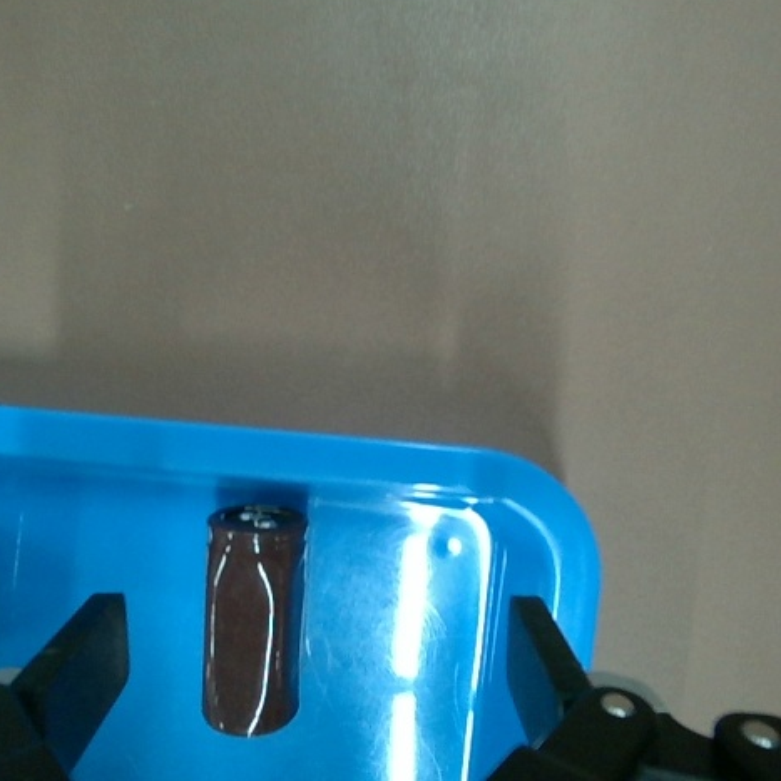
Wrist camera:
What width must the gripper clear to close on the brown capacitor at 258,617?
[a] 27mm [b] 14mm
[a] 27mm
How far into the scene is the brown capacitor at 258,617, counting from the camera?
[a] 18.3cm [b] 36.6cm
[a] 18.3cm
